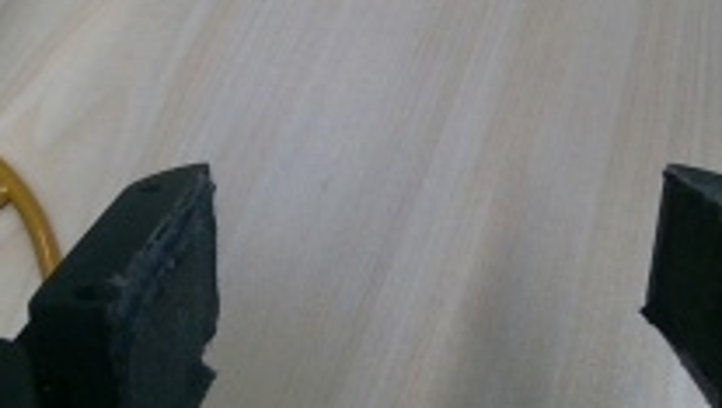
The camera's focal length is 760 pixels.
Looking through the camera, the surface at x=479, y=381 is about 6.4 inches away.
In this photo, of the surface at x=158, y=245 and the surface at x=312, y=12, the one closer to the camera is the surface at x=158, y=245.
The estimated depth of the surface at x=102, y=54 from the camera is 8.6 inches.
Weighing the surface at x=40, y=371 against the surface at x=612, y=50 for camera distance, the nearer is the surface at x=40, y=371.
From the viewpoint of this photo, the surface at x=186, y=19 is 8.7 inches away.
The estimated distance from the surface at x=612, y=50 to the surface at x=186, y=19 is 4.8 inches.
